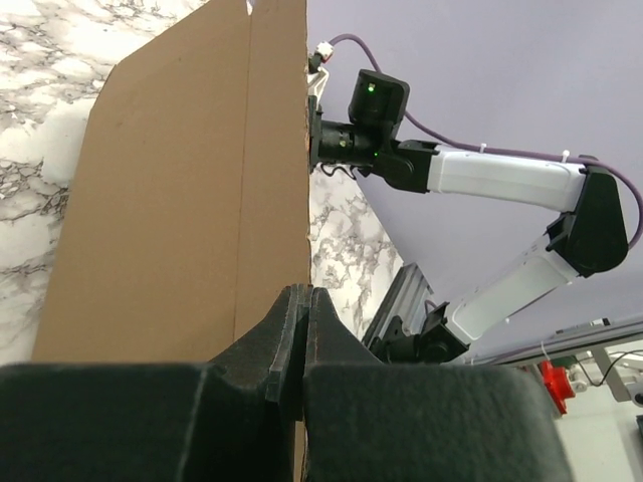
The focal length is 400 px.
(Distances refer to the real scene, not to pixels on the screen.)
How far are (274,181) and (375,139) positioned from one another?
0.377m

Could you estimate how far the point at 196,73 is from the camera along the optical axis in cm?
28.8

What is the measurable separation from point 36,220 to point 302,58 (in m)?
0.289

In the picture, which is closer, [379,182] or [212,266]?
[212,266]

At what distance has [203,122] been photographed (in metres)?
0.258

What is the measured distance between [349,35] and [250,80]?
59.7 cm

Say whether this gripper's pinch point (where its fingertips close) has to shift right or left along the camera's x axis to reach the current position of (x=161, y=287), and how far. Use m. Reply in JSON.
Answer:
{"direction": "left", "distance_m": 0.088}

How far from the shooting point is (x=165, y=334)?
21.2 centimetres

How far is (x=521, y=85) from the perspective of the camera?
0.721 meters

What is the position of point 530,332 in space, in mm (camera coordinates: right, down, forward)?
(480, 203, 911)

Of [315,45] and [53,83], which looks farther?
[315,45]

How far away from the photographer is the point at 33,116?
1.239 ft

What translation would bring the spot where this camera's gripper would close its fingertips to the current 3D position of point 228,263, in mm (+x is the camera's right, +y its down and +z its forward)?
(-41, -10, 46)

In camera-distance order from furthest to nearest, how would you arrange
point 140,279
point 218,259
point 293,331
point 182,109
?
point 182,109 → point 140,279 → point 218,259 → point 293,331

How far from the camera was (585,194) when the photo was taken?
0.461m

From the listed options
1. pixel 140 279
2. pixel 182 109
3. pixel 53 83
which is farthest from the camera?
pixel 53 83

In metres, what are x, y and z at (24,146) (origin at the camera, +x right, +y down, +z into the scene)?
(-0.278, -0.092, 0.361)

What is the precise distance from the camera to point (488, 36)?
0.711m

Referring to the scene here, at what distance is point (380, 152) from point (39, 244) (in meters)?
0.402

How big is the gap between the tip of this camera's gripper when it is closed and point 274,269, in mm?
25

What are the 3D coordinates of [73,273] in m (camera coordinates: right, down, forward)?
(-0.190, 0.021, 0.295)

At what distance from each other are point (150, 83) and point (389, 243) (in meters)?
0.657

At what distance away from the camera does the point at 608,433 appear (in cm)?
239.2

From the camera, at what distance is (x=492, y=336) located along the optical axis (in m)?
0.953

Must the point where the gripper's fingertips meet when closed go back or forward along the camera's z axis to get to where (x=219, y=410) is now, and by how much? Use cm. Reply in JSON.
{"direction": "back", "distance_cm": 10.4}

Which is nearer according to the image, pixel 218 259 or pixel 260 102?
pixel 218 259

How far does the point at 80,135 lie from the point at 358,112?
32.8 cm
